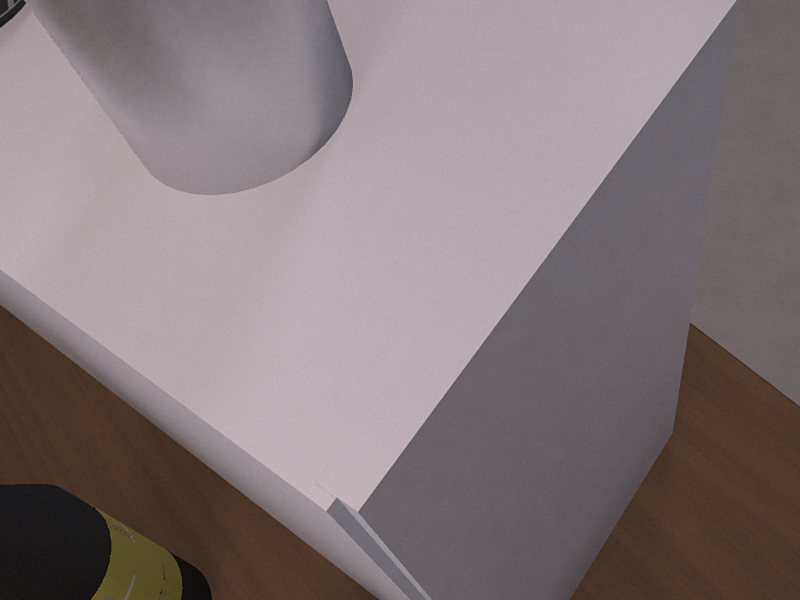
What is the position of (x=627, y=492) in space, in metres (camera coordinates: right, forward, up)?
(0.120, 0.431, -0.101)

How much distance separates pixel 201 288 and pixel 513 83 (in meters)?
0.10

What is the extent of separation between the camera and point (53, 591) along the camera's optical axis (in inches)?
13.65

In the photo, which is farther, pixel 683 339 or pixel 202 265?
pixel 683 339

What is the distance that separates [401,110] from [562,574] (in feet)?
0.83

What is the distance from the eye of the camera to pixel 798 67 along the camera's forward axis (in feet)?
5.74

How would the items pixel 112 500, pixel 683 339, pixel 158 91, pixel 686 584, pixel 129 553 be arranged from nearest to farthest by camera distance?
pixel 158 91
pixel 683 339
pixel 129 553
pixel 686 584
pixel 112 500

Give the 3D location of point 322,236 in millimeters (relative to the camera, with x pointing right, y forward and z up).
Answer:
(-19, 206, 16)

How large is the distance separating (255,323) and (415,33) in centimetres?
10.1

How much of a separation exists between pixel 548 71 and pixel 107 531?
0.961 ft

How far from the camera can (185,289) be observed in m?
0.21

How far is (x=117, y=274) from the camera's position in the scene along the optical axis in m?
0.21

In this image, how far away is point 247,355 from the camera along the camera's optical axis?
0.629 feet

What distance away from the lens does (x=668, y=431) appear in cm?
45.3

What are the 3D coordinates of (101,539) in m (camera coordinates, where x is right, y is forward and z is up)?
(-0.136, 0.373, -0.109)

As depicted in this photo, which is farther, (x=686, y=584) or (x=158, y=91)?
(x=686, y=584)

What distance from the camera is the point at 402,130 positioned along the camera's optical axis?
0.718 ft

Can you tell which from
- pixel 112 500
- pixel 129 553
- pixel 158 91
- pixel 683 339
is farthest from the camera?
pixel 112 500

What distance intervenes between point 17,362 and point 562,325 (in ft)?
1.64

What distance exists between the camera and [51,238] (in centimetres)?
22.6

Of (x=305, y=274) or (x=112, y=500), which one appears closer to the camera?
(x=305, y=274)

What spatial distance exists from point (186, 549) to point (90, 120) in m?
0.32

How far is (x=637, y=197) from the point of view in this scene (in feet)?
0.73
